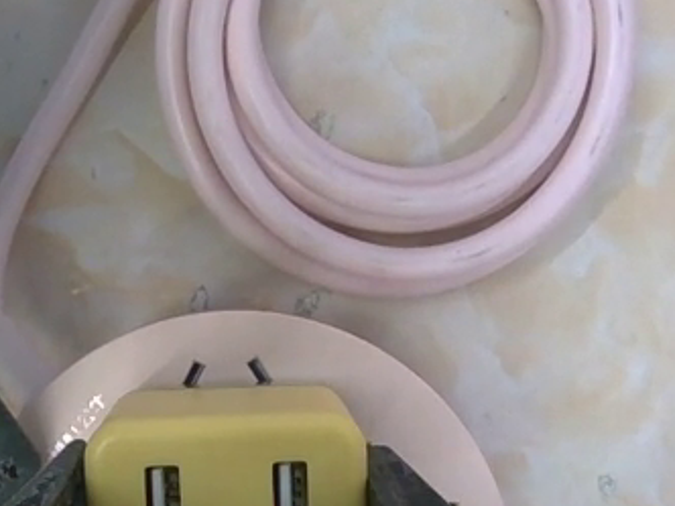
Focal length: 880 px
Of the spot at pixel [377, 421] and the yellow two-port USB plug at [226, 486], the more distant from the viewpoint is the spot at pixel [377, 421].
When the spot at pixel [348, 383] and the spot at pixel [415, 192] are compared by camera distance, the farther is the spot at pixel [415, 192].
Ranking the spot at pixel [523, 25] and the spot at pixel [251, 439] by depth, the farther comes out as the spot at pixel [523, 25].
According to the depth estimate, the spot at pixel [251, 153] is 0.19m from the camera.
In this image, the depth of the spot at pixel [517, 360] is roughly 0.20m.
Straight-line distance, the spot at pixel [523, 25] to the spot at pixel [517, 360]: 0.07m.
